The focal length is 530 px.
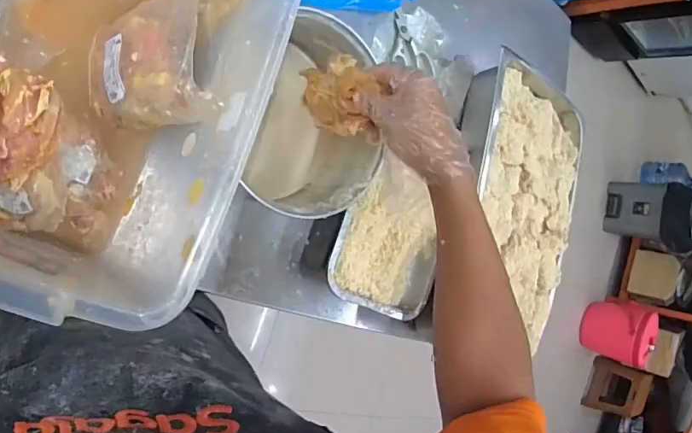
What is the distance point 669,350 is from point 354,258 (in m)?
2.764

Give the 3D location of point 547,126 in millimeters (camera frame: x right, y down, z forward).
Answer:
(389, -159, 935)

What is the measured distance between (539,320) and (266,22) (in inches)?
29.14

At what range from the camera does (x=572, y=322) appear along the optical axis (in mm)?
2720

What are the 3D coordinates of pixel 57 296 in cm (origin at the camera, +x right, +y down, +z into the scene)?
(-20.8, 6.1, 34.2)

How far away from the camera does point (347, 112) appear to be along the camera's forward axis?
0.557 m

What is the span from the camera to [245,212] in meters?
0.661

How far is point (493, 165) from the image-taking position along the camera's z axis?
2.711 feet

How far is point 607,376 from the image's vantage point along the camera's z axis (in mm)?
2901

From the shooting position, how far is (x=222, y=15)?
1.523ft

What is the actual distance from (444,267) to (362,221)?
246 mm

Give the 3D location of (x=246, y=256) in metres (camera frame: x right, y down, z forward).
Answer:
(-0.128, 0.051, 0.675)

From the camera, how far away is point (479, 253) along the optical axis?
1.572 feet

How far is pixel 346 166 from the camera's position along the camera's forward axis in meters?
0.677

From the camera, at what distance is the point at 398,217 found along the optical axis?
0.778 metres
